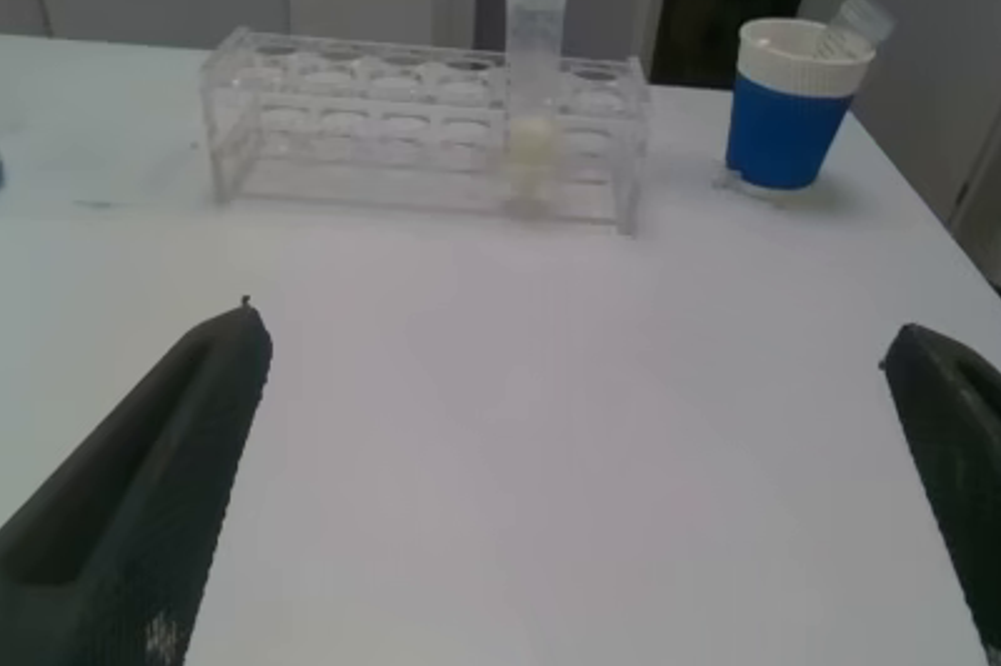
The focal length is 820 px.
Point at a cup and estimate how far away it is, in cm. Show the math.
Location: (797, 86)
Opposite edges: (743, 179), (816, 23)
Apparent size = sqrt((816 - 743)**2 + (179 - 23)**2) = 172 px
Physical size ~ 10.1 cm
Depth = focal length * physical size / apparent size = 820 * 10.1 / 172 = 48.2 cm
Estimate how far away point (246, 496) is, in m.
0.292
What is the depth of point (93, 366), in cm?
34.2
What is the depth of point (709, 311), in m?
0.406
